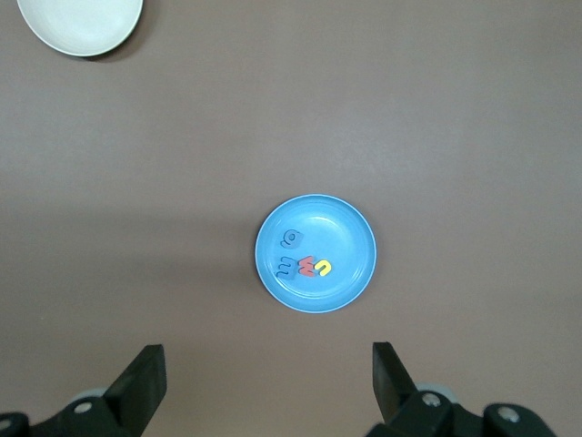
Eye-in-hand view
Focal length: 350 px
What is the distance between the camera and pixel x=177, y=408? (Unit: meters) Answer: 0.63 meters
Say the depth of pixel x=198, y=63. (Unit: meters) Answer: 0.57 meters
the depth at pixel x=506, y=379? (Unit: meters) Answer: 0.61 meters
